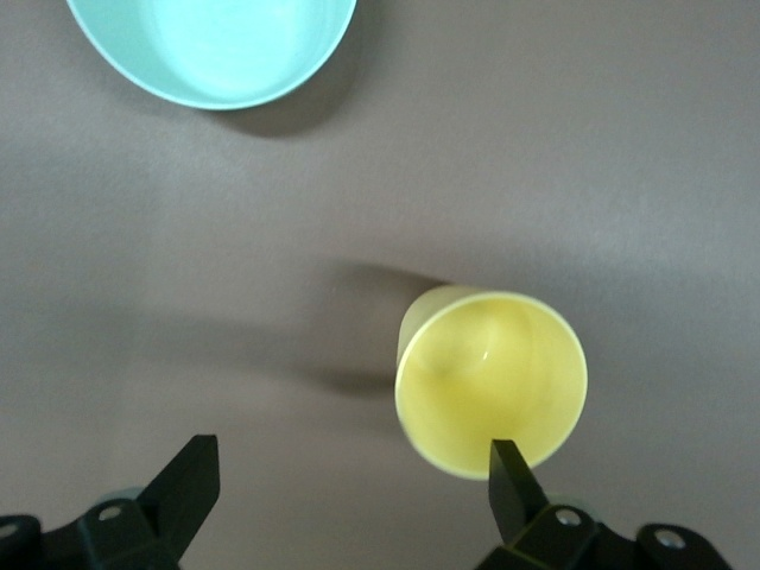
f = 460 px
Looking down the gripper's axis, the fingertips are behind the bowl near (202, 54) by 7.6 cm.
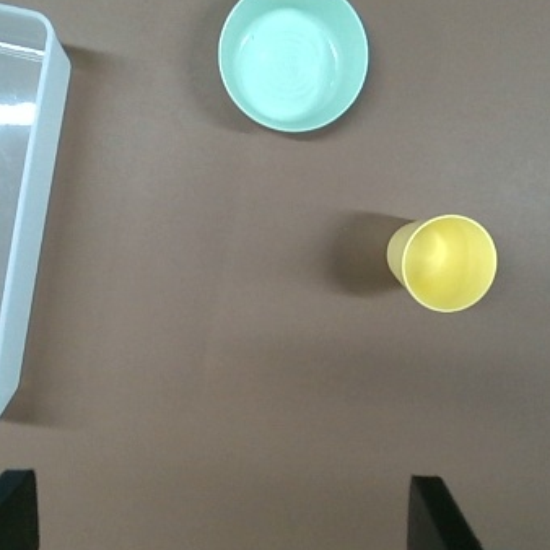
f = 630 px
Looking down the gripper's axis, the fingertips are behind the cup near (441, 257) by 41.1 cm.
